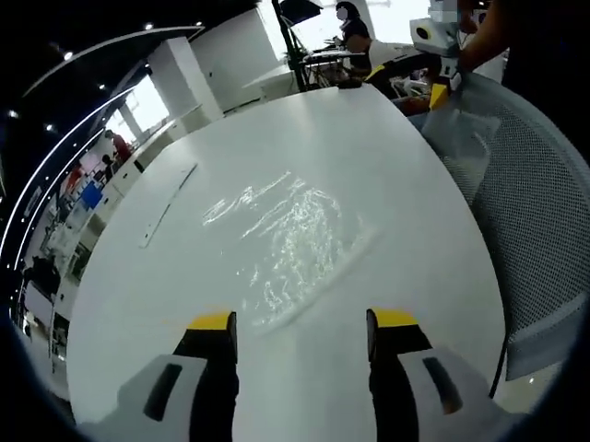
sensor-to-point [439, 152] distance: 272 mm
proximity winner point [288, 302] vs the long thin strip at pixel [169, 204]: point [288, 302]
farther target (point [266, 276], point [442, 140]): point [442, 140]
camera depth of the white worktop at pixel [387, 166]: 277 mm
point [327, 128] z distance from camera: 412 mm
point [340, 153] camera distance: 331 mm
camera-to-point [151, 116] distance: 3381 mm
